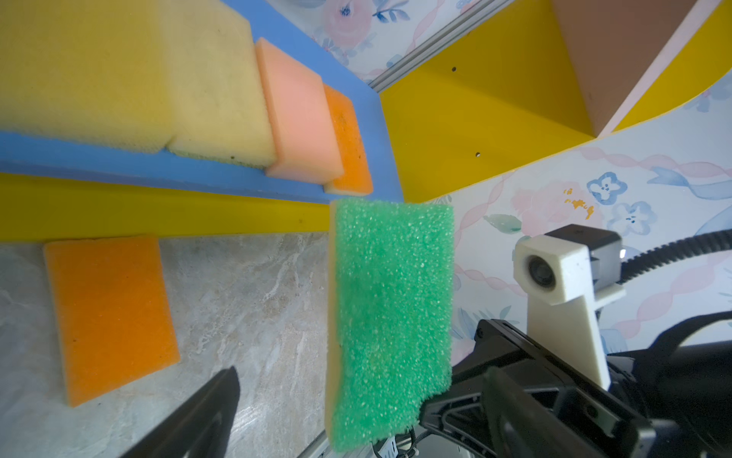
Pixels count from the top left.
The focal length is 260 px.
the orange sponge at pixel <105, 275>–the pink sponge at pixel <306, 145> distance ... 7.7 inches
the green sponge at pixel <390, 294> size along longest axis ... 4.5 inches
the orange sponge at pixel <105, 275> camera range ... 8.4 inches
camera-nearest of the green sponge at pixel <390, 294> and the pink sponge at pixel <306, 145> ... The green sponge
